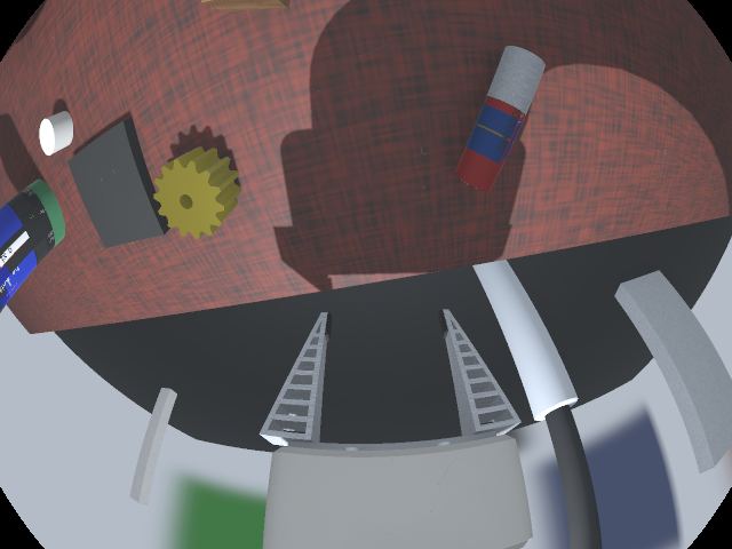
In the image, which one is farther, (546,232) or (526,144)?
(546,232)

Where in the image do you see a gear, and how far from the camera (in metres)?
(198, 190), 0.094 metres

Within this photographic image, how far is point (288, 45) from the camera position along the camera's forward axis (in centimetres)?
7.5

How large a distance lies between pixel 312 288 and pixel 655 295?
2168 mm

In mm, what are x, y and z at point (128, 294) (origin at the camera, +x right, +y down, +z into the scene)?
(-209, 18, 165)

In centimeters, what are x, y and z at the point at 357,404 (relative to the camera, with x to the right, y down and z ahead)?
(-7.2, 108.7, 202.1)

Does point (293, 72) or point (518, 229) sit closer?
point (293, 72)

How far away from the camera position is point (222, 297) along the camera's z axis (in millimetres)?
166

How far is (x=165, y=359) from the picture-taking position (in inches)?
66.32

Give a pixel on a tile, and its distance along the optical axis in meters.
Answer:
[118,188], 0.099 meters

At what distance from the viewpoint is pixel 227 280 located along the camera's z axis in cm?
15.5

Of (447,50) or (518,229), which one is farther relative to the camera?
(518,229)

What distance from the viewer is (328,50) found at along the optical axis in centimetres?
7.8

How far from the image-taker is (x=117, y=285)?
158 mm

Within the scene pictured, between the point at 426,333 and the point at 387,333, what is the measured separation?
21.4 centimetres

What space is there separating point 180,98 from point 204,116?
18mm

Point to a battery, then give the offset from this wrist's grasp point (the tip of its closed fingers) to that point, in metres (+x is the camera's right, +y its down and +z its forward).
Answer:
(500, 118), offset (0.041, -0.085, -0.073)

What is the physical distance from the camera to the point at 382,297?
119.6cm

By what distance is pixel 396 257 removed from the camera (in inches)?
5.74

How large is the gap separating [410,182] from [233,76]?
0.096m
